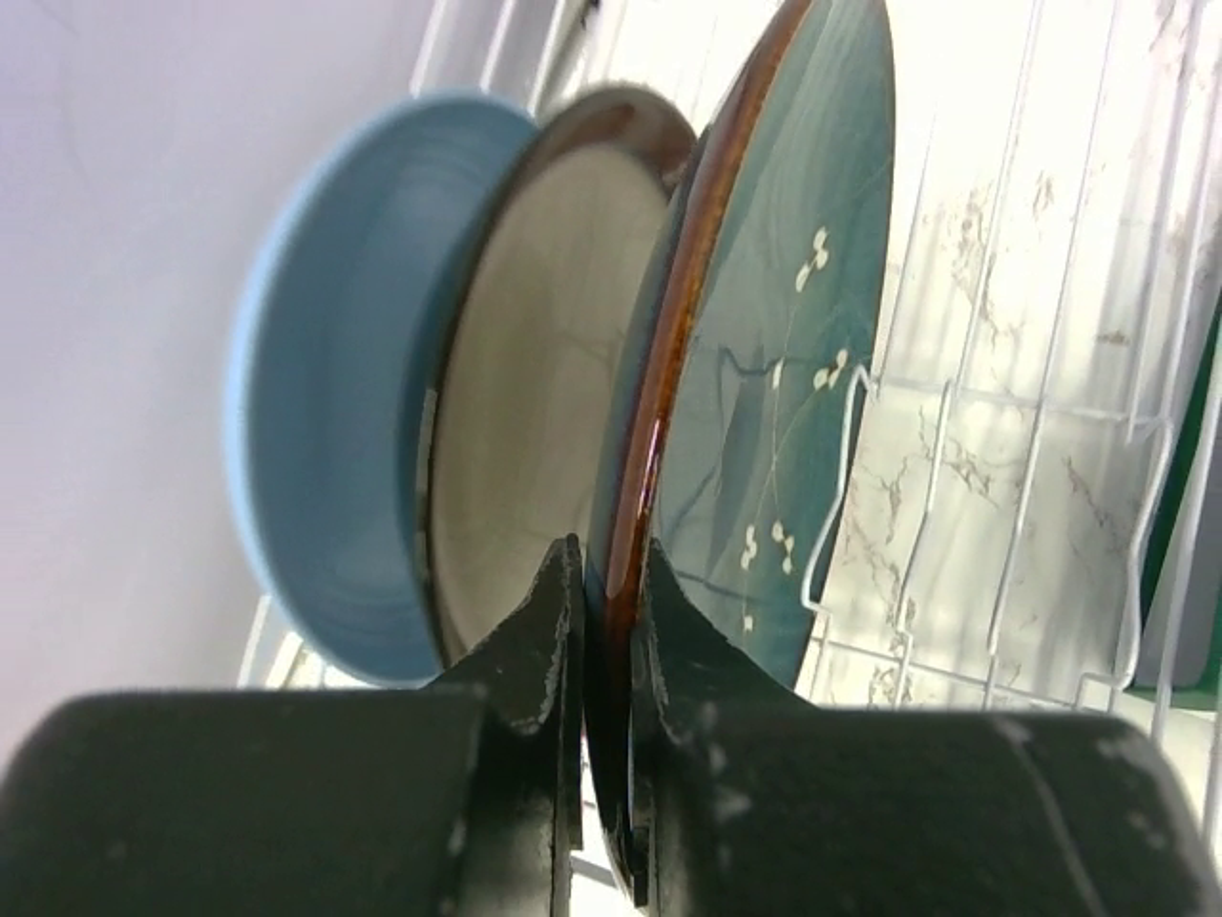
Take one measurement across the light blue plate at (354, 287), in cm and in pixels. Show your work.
Real size ≈ 15.0 cm
Edges: (312, 642), (408, 104)
Apparent size = sqrt((408 - 312)^2 + (642 - 104)^2) = 546 px
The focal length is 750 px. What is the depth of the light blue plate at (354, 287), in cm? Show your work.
Depth = focal length * real size / apparent size = 750 * 15.0 / 546 = 20.6 cm
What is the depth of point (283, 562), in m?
0.20
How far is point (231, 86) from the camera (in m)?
0.29
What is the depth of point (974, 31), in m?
0.35
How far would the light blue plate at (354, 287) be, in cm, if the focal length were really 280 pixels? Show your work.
Depth = focal length * real size / apparent size = 280 * 15.0 / 546 = 7.7 cm
